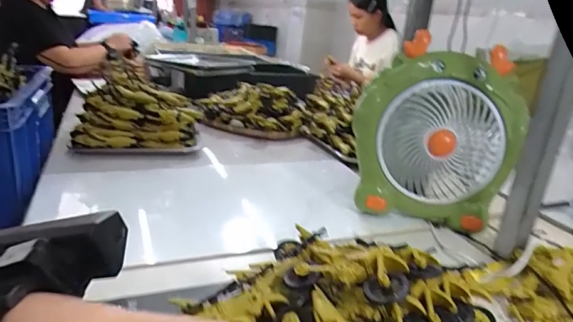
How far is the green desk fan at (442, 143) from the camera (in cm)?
65.4
